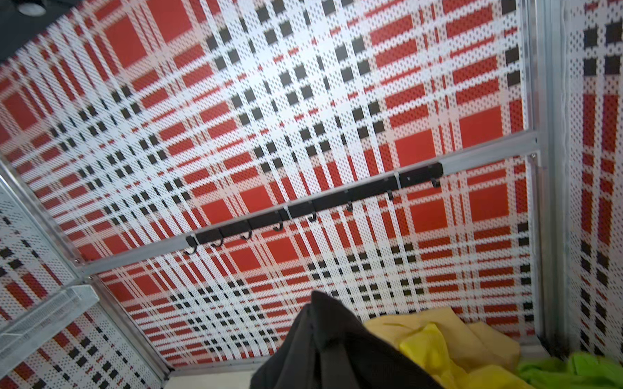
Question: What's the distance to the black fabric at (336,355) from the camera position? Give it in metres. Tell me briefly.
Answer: About 0.068 meters from the camera.

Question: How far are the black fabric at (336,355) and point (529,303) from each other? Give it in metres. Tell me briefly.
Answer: Best guess: 0.697 meters.

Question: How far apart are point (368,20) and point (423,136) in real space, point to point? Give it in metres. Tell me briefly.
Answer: ~0.211 meters

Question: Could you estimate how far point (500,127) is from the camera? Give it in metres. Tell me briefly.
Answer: Looks like 0.398 meters.

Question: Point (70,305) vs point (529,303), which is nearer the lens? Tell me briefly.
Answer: Closer: point (529,303)

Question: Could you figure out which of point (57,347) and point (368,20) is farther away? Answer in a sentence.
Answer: Point (57,347), it's more distant.

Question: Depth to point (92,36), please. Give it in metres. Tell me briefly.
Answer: Approximately 0.473 meters.

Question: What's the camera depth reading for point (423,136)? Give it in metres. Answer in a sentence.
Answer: Point (423,136) sits about 0.427 meters away.

